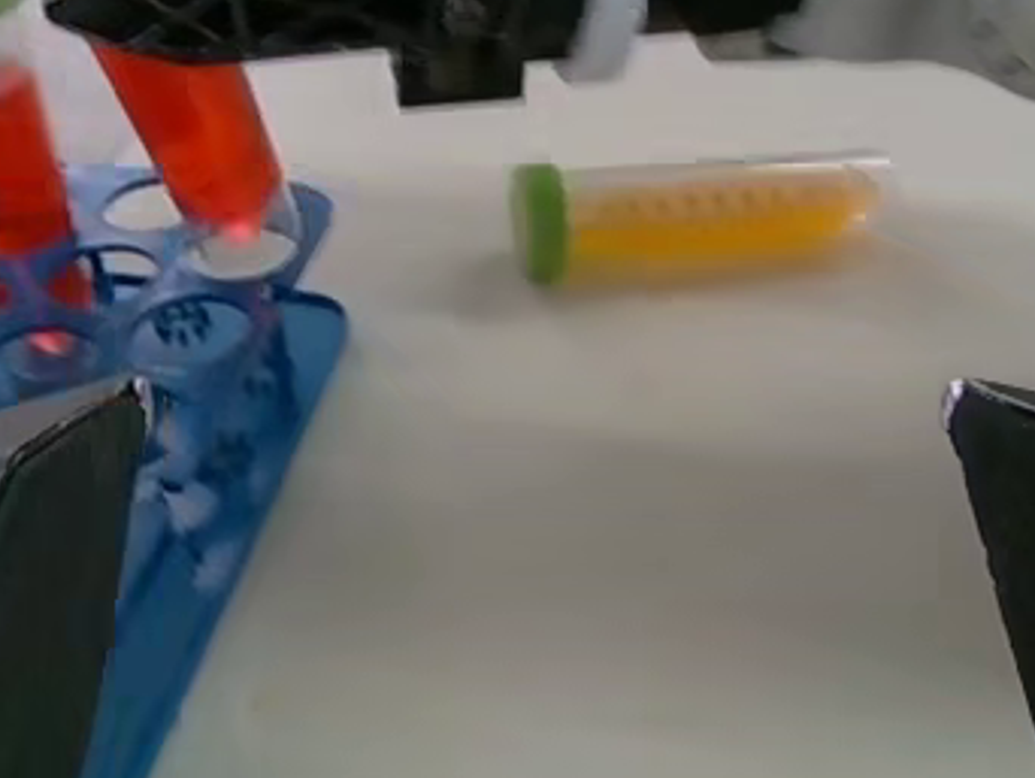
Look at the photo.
### Okay, and how long is the yellow tube? (Unit: cm) Digits only.
11.3

### Ignore everything else; how wide is the yellow tube? (Unit: cm) Digits only.
3.8

### Give me the range from the camera to the yellow tube. (Unit: cm) Digits only.
37.3

